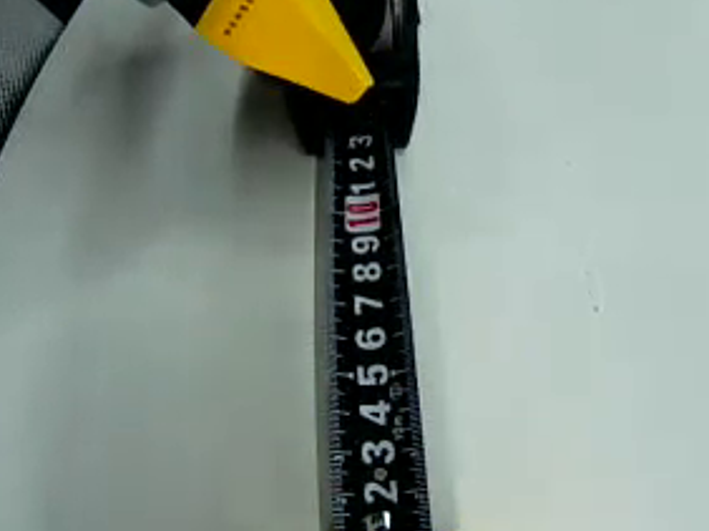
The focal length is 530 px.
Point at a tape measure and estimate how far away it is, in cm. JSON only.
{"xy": [380, 517], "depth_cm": 11.6}
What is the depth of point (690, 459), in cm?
12.9
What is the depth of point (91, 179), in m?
0.189
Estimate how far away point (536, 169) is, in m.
0.176
